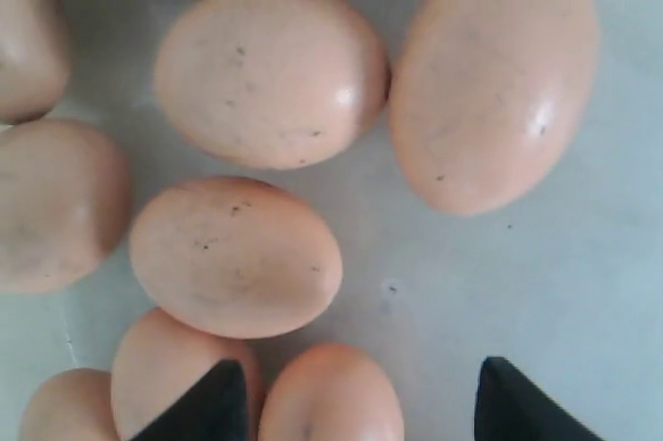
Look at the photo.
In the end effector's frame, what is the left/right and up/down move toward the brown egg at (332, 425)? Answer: Adjust 0.3 in to the left and 0.8 in down.
